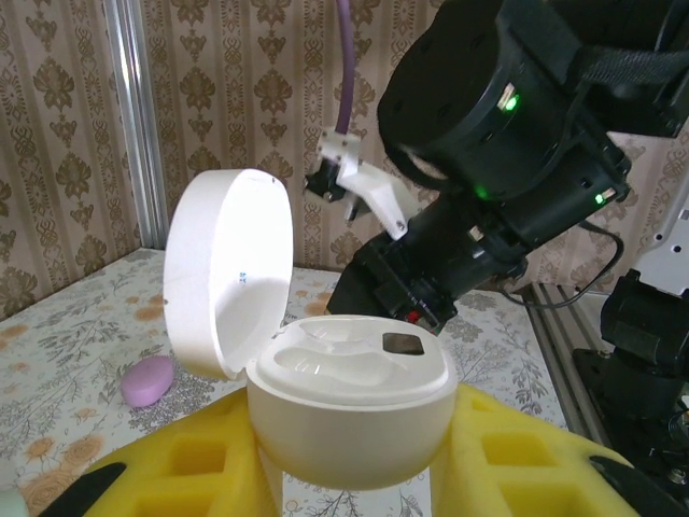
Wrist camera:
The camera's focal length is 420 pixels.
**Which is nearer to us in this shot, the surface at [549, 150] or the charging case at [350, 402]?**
The charging case at [350, 402], I think.

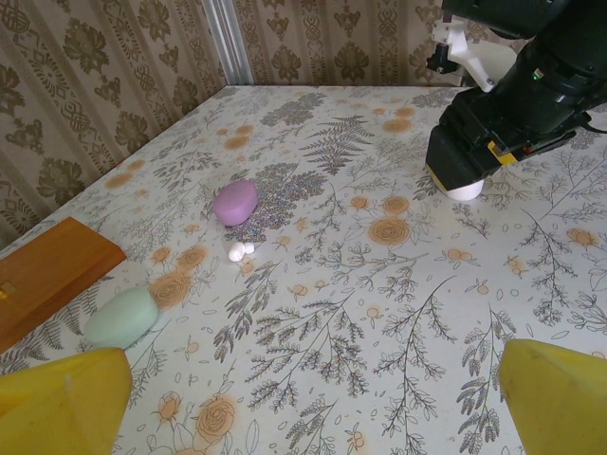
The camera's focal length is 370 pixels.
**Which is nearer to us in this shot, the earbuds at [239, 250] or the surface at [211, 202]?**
The earbuds at [239, 250], I think.

